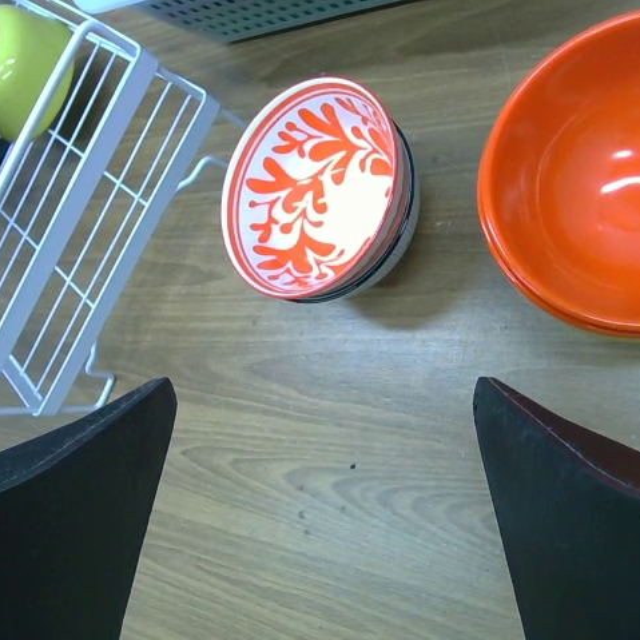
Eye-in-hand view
From the tips of the fingers, how far forward along the approach axis is the orange bowl at (623, 186)? approximately 3.6 in
How far are the fingers' ends from the rack at (28, 273)? approximately 9.8 in
Whether the orange bowl at (623, 186) is to the gripper's right. True or false? true
